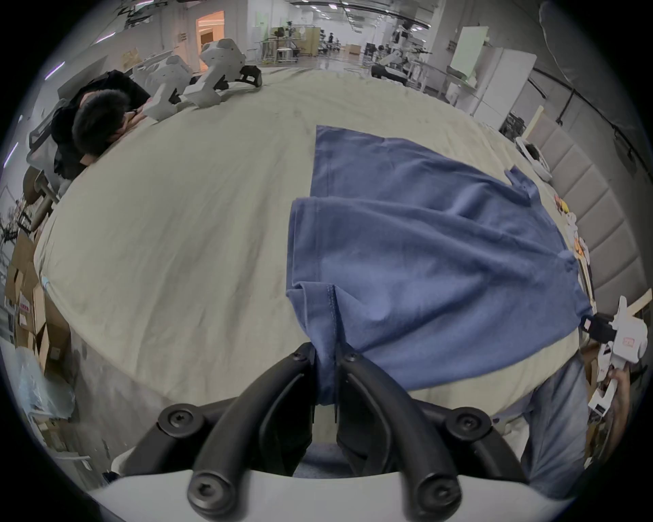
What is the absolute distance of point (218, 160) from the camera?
19.0 centimetres

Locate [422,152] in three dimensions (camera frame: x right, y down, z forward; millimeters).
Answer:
(146, -167, 238)

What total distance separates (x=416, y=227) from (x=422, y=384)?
14.2 cm

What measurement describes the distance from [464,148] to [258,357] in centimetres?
52.1

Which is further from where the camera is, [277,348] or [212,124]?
[212,124]

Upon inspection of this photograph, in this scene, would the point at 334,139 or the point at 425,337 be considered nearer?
the point at 425,337

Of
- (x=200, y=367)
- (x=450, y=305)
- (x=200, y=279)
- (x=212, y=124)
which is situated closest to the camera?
(x=200, y=367)

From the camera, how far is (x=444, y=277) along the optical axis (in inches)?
6.17

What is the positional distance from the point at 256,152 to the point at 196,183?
0.263 ft

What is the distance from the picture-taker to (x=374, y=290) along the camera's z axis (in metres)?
0.14

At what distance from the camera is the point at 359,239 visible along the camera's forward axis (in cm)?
15.9

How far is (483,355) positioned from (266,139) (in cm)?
35.8

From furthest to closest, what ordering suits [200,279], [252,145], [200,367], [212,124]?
[212,124] → [252,145] → [200,279] → [200,367]

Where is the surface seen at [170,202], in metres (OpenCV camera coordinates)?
(-0.168, -0.065, 0.157)

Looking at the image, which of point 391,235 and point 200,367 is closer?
point 200,367

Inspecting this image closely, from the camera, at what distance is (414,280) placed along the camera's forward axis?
153 mm

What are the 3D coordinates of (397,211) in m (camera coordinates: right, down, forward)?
(0.069, -0.049, 0.175)

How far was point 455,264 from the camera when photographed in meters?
0.16

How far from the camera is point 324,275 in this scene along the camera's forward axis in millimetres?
145

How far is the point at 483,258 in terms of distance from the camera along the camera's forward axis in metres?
0.16

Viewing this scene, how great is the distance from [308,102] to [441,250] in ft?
1.21

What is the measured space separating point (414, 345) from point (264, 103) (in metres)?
0.45

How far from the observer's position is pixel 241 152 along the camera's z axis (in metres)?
0.20
